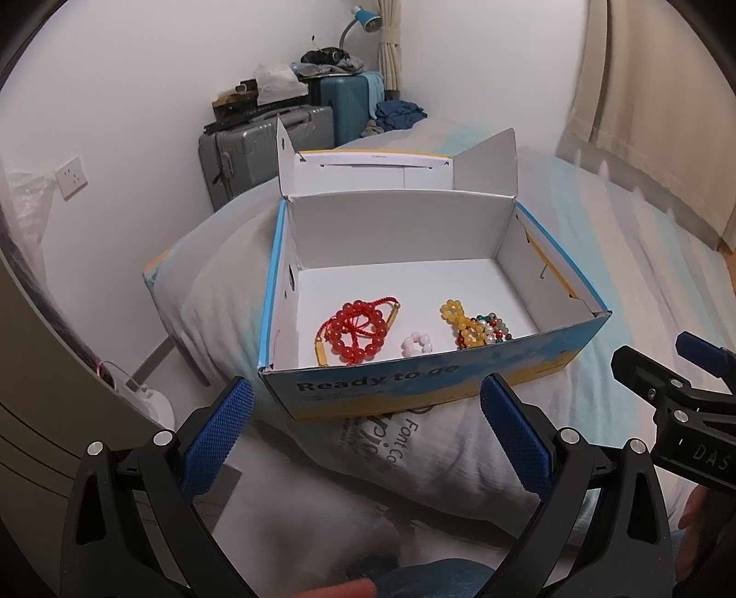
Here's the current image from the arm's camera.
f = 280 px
### Can you tell if the pillow @ x=437, y=451 is closer to the camera than the teal suitcase @ x=347, y=107? Write 1 for yes and 0 for no.
1

### Depth of the grey suitcase @ x=267, y=147 from the viewer? (in cm) Tell me briefly.
70.0 cm from the camera.

### Work out how far the spot at pixel x=305, y=78 is from the camera's viewpoint. (in cm) Tell me briefly.
Close to 78.6 cm.

### What's the camera's distance to the open cardboard box @ x=414, y=391? (in cm) Tell me briefly.
The depth is 24.1 cm.

### is the spot at pixel x=141, y=171 closer than 30 cm to the camera
Write 1 for yes and 0 for no.
0

